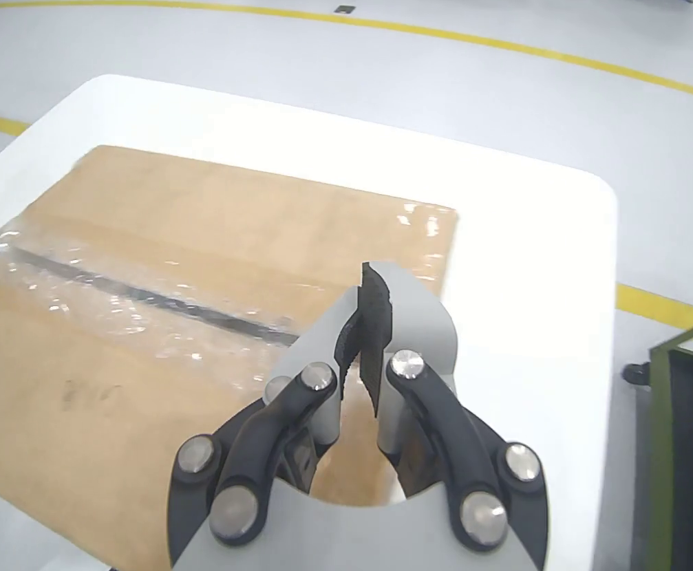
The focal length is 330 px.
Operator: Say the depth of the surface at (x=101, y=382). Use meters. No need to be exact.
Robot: 0.19m
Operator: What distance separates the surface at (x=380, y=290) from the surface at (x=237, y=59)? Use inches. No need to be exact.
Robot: 85in
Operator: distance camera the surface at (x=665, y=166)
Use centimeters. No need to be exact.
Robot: 121cm
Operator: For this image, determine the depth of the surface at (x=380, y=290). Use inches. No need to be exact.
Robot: 4in
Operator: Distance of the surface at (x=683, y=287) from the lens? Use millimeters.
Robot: 959mm
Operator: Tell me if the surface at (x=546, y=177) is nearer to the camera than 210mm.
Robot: no
